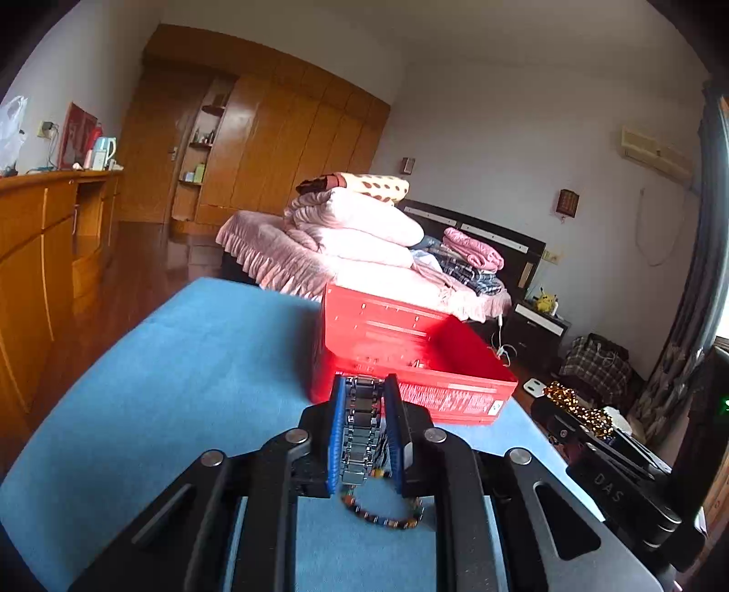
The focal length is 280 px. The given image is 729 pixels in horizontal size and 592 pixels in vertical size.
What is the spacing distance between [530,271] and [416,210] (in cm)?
159.6

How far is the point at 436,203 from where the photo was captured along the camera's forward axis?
304.2cm

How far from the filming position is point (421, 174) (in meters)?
3.180

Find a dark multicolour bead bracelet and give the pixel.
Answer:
(383, 521)

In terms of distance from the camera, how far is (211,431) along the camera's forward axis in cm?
19.4

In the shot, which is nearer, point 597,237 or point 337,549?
point 337,549

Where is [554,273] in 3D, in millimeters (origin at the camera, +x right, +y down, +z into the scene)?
(1728, -342, 2101)

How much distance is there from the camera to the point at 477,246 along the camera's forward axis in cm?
180.2

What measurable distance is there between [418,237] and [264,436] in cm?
148.7

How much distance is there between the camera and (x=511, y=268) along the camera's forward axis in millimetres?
2376

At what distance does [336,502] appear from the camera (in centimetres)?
17.4

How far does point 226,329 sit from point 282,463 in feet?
1.086

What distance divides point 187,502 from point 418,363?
0.400 meters

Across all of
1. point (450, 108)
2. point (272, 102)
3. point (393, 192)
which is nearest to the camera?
point (393, 192)

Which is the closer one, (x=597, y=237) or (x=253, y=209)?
(x=597, y=237)

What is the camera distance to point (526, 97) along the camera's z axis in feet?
6.667

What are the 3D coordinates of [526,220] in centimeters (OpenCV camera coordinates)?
(156.5, -87.6, 228.5)

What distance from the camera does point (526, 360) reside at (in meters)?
1.966
